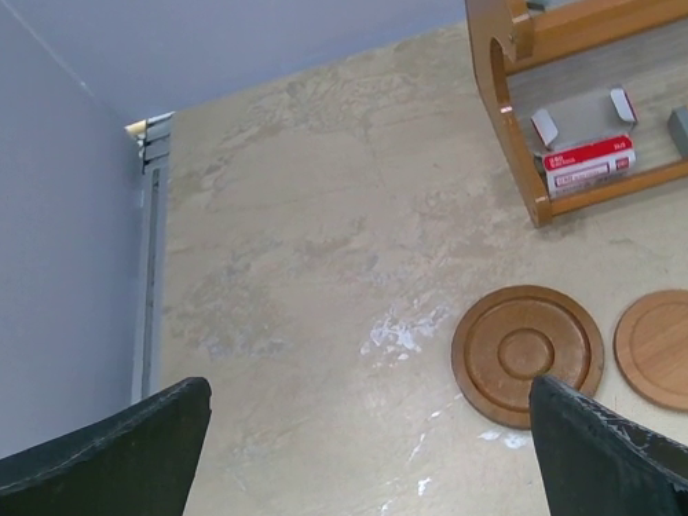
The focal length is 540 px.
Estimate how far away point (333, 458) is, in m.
0.402
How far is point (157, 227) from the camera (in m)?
0.572
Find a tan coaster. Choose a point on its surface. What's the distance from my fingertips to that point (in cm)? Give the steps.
Where the fingertips would meet: at (368, 389), depth ≈ 14.8 cm
Tan coaster: at (523, 332), depth ≈ 40.2 cm
Forward = object depth - fingertip depth = 40.2 - 14.8 = 25.4 cm
Right of the fingertips ≈ 10.3 cm
Down from the fingertips ≈ 0.0 cm
Distance = √(forward² + right² + down²) = √(25.4² + 10.3² + 0.0²) = 27.4 cm
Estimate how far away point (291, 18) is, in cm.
56.0
